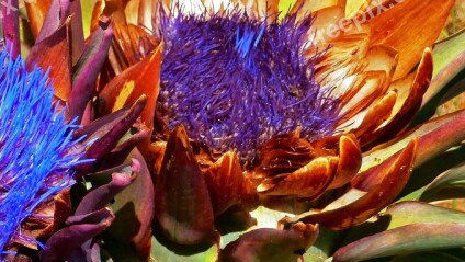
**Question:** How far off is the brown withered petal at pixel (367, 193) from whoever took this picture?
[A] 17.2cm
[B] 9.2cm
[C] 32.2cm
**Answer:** C

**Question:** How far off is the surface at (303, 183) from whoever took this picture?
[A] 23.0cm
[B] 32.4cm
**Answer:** B

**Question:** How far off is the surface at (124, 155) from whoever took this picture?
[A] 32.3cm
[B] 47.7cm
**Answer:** A

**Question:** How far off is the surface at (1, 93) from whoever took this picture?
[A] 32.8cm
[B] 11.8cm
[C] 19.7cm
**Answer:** A

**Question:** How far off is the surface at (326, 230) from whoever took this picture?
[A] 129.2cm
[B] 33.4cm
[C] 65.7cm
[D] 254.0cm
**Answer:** B

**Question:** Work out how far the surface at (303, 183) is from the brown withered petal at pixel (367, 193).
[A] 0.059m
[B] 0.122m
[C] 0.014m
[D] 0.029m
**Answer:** C

